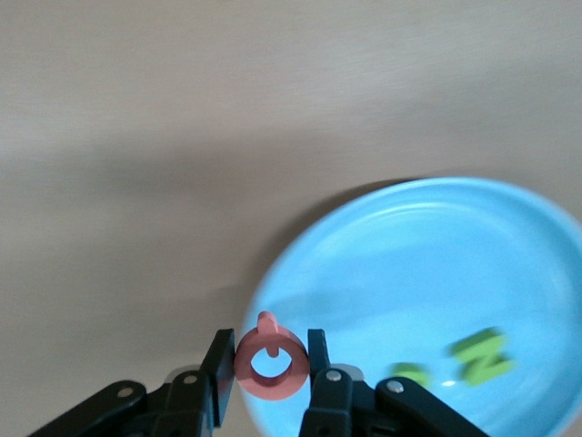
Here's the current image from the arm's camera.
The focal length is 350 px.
<question>Tell me the distance from the viewpoint to the surface at (x=140, y=234). (Unit: cm) Leave out the unit.</question>
<answer>18.8</answer>
<question>How far does the surface at (x=245, y=253) lie from the point of view of this shot in cm? Leave out the unit.</question>
<answer>19.4</answer>
<question>Range to the surface at (x=247, y=279) in cm? Leave out the unit.</question>
<answer>19.8</answer>
<question>Between the surface at (x=557, y=220) and the round medium-blue ribbed plate @ (x=509, y=265), how far is it in cm? Leave out the unit.</question>
<answer>3.7</answer>
<question>What depth would a depth sensor at the camera report for the surface at (x=320, y=29) in cm? Leave out the unit.</question>
<answer>16.7</answer>
<question>the camera and the round medium-blue ribbed plate @ (x=509, y=265) less than 40 centimetres apart? (Y/N)</question>
<answer>Y</answer>
